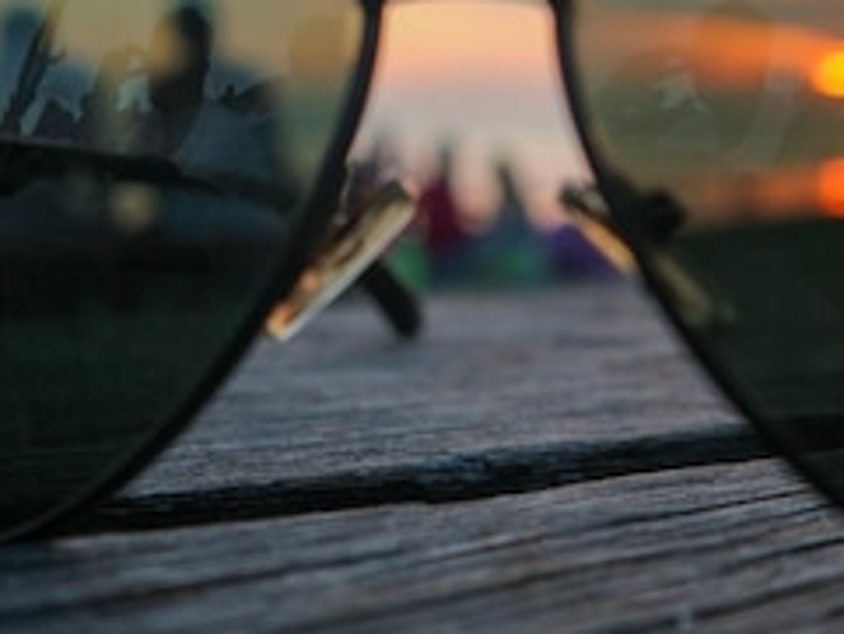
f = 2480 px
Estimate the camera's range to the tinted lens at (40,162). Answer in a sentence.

It's about 18.2 cm away.

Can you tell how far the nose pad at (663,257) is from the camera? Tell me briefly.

Depth: 17.7 cm.

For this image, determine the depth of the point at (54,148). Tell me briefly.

Roughly 18.2 cm from the viewpoint.

